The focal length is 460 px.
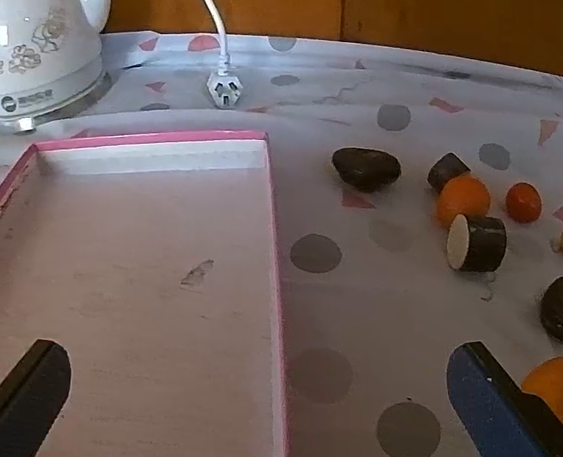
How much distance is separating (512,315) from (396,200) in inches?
4.70

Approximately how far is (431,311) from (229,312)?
11.1 centimetres

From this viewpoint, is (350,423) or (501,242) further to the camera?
(501,242)

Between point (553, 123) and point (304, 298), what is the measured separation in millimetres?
320

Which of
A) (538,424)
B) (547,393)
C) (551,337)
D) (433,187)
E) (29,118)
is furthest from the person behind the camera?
(29,118)

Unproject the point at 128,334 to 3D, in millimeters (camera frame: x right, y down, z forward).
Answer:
(-78, 55, 220)

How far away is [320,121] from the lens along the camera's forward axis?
37.5cm

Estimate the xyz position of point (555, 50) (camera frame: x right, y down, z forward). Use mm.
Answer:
(359, -224, 477)

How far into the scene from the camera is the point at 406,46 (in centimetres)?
50.3

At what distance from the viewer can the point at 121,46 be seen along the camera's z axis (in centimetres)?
48.5

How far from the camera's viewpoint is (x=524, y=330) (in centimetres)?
23.2

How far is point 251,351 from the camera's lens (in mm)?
216

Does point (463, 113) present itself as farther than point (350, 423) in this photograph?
Yes

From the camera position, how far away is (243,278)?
252 mm

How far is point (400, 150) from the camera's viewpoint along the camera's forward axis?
0.366 metres

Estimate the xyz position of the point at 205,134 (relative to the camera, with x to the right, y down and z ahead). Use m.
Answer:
(-0.055, -0.069, 0.323)

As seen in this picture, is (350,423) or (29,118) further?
(29,118)

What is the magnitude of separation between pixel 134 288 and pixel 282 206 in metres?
0.113

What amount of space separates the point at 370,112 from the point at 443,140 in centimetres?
7.0

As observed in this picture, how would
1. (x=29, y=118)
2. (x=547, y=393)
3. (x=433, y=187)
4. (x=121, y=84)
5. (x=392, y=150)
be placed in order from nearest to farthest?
(x=547, y=393) → (x=433, y=187) → (x=392, y=150) → (x=29, y=118) → (x=121, y=84)

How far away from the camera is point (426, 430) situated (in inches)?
7.34

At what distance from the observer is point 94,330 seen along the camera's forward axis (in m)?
0.221

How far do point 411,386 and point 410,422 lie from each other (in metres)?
0.020
